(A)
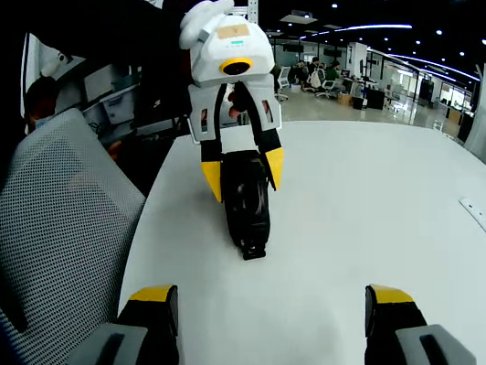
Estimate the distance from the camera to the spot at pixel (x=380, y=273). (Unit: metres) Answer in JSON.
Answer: {"value_m": 0.147}
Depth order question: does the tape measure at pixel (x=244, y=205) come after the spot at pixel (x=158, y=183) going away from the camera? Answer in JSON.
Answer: {"value": false}
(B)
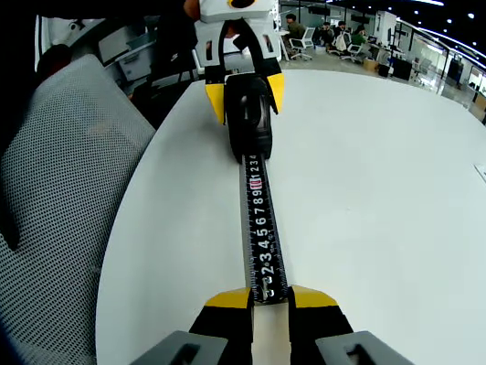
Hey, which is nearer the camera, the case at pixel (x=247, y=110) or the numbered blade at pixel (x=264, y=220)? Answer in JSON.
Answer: {"value": "numbered blade"}
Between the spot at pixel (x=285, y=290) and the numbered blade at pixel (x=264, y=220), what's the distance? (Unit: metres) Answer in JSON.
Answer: {"value_m": 0.056}
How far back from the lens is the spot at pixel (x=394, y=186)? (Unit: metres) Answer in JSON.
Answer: {"value_m": 0.163}
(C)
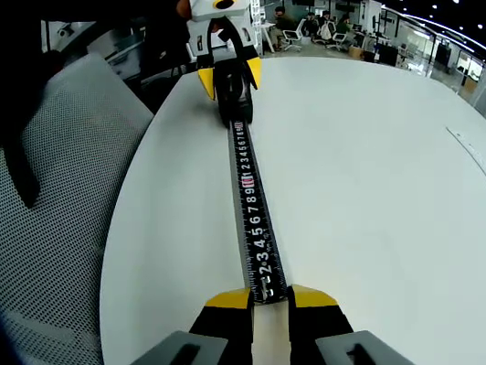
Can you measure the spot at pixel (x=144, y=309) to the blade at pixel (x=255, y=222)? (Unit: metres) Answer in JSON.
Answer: {"value_m": 0.121}
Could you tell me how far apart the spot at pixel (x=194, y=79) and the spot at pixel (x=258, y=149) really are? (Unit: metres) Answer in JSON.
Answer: {"value_m": 0.373}
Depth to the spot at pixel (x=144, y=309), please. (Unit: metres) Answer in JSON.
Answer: {"value_m": 0.119}
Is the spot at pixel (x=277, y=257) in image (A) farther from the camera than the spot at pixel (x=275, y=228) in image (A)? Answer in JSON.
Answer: {"value": false}
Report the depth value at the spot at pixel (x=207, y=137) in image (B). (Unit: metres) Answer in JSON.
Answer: {"value_m": 0.265}
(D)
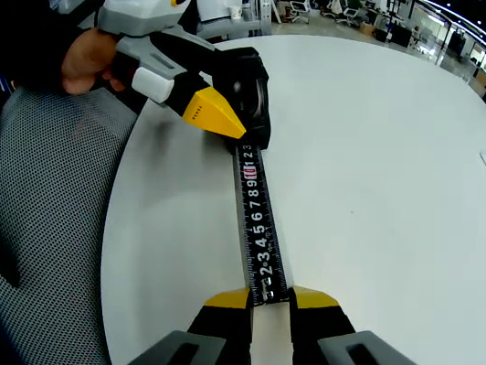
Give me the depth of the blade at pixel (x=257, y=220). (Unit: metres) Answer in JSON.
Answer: {"value_m": 0.129}
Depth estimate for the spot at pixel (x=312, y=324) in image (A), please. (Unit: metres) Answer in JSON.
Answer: {"value_m": 0.123}
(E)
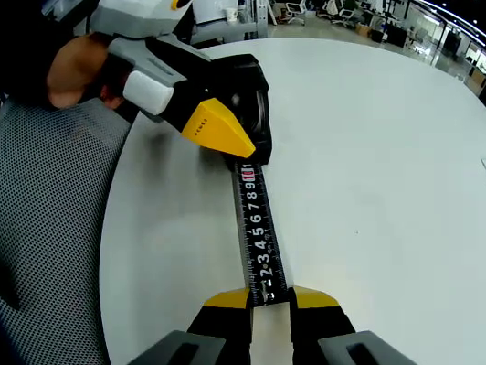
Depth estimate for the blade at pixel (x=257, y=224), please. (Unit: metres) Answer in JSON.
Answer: {"value_m": 0.125}
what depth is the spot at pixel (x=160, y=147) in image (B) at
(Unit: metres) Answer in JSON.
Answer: {"value_m": 0.268}
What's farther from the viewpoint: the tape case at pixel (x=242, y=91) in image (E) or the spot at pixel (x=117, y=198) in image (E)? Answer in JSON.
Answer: {"value": "spot at pixel (x=117, y=198) in image (E)"}
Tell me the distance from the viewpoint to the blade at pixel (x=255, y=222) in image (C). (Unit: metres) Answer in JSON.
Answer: {"value_m": 0.142}
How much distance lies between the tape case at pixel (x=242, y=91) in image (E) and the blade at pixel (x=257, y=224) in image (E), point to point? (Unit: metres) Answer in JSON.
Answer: {"value_m": 0.098}
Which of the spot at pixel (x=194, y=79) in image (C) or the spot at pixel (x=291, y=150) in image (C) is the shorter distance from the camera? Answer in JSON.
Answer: {"value": "spot at pixel (x=291, y=150) in image (C)"}
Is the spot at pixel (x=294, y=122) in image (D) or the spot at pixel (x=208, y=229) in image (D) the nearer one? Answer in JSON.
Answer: {"value": "spot at pixel (x=208, y=229) in image (D)"}
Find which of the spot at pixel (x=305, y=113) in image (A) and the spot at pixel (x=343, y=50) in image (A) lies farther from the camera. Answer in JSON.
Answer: {"value": "spot at pixel (x=343, y=50) in image (A)"}
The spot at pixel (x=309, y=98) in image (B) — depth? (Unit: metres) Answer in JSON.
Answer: {"value_m": 0.327}
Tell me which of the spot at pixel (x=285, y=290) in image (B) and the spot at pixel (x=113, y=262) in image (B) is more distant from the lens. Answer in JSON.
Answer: {"value": "spot at pixel (x=113, y=262) in image (B)"}
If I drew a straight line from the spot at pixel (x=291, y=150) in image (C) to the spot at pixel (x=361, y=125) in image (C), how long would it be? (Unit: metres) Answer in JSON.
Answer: {"value_m": 0.125}
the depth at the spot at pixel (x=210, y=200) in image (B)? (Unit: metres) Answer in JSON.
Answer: {"value_m": 0.184}
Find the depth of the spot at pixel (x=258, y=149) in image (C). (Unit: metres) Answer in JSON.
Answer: {"value_m": 0.221}
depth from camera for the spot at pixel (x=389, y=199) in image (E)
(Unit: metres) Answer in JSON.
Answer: {"value_m": 0.139}
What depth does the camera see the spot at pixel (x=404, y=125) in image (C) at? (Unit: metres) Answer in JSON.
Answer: {"value_m": 0.227}
